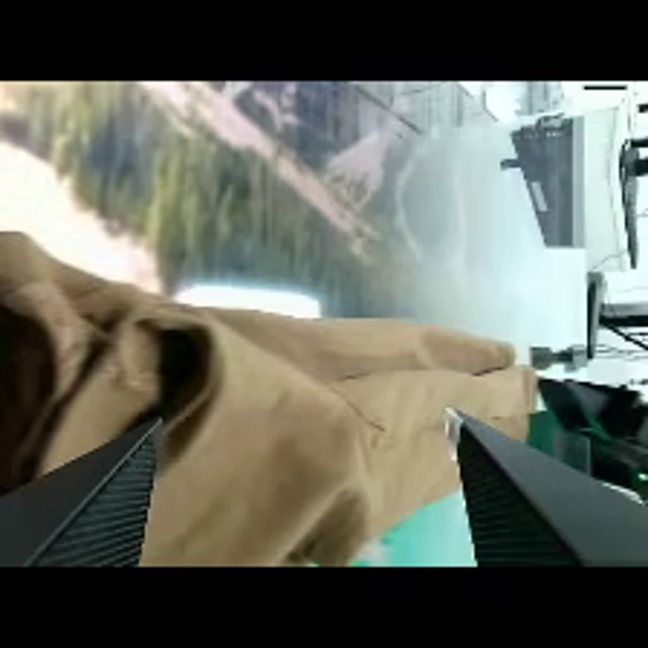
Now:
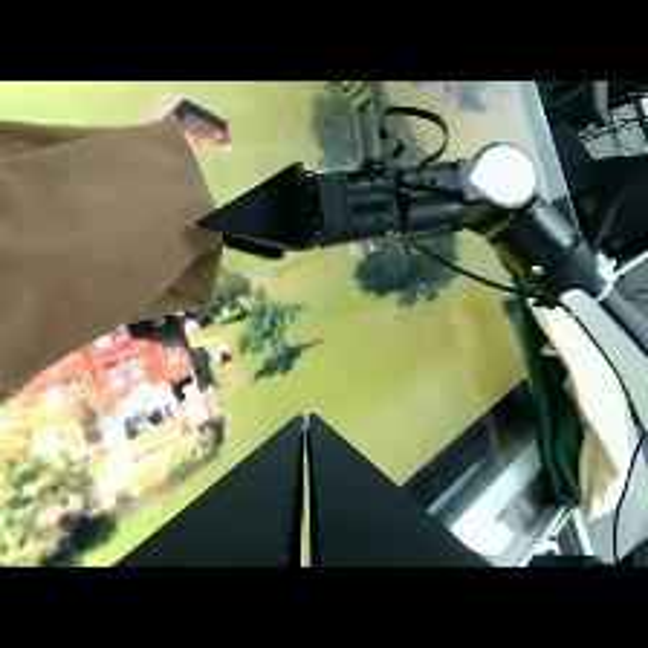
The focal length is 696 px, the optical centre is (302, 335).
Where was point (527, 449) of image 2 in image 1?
out of view
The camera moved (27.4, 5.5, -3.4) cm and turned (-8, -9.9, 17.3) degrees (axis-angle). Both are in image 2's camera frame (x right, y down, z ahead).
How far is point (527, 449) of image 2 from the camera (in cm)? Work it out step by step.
Match in image 1: out of view, so can't triangulate
Depth ≈ 92.5 cm
